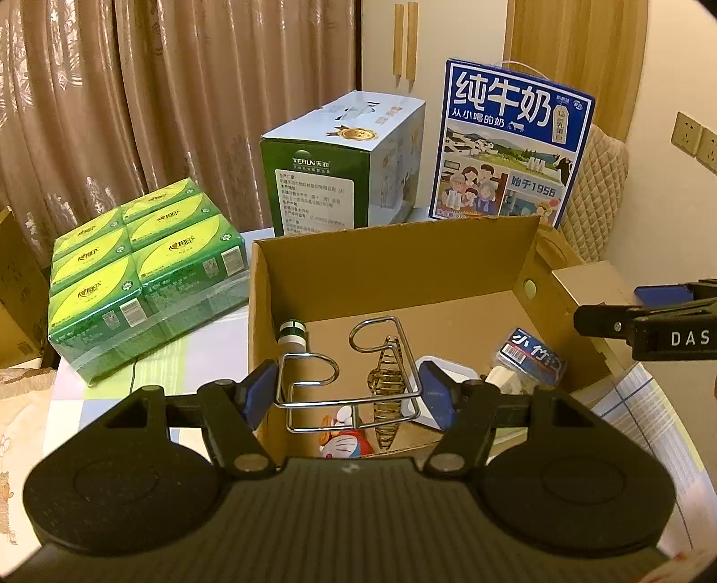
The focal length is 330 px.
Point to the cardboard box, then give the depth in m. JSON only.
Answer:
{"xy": [395, 268], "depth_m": 0.361}

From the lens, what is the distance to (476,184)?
491mm

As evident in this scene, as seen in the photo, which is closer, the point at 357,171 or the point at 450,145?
the point at 357,171

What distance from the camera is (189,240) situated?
1.192 feet

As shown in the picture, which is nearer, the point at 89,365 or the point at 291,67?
the point at 89,365

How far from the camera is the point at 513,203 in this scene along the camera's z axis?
0.482 m

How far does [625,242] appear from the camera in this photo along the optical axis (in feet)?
2.304

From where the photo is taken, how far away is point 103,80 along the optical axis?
0.795 meters

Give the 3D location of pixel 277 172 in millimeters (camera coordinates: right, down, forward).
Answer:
(-79, -122, 344)

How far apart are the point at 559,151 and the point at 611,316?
36.7 centimetres

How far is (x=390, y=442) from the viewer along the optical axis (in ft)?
0.942

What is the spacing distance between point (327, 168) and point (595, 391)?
1.049 ft

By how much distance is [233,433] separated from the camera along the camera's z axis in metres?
0.071

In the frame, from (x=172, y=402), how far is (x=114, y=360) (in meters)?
0.328

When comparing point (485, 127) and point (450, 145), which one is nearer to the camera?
point (485, 127)

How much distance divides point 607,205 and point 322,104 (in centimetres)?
109.0

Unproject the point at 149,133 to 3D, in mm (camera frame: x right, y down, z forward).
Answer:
(-715, -540, 947)

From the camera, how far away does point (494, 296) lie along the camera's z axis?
1.404ft

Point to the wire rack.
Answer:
(356, 401)
